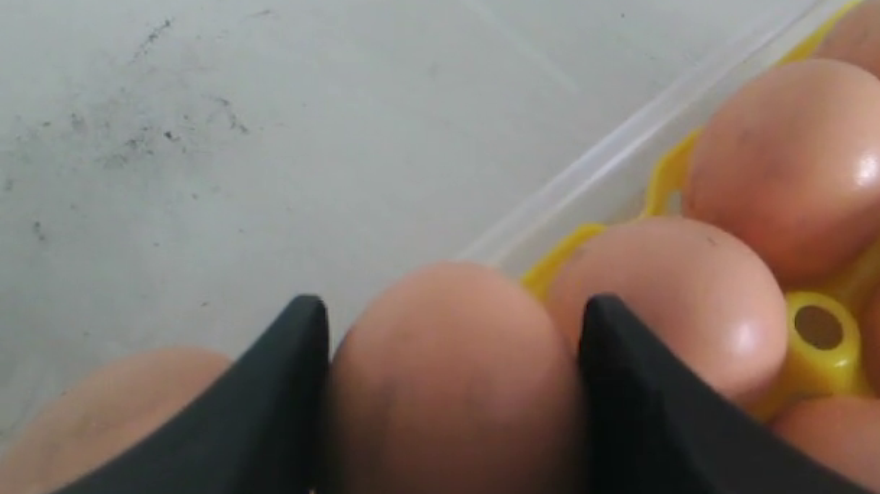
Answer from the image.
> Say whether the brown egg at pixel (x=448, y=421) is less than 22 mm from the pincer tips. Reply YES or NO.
NO
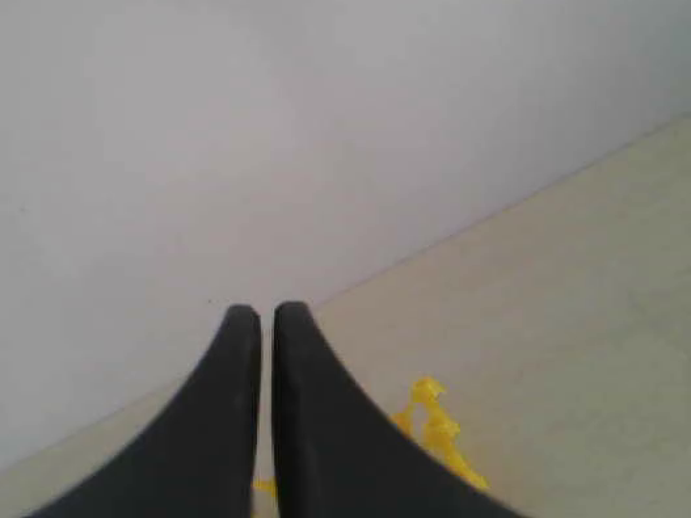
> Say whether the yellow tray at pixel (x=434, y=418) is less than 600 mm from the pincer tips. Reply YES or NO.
YES
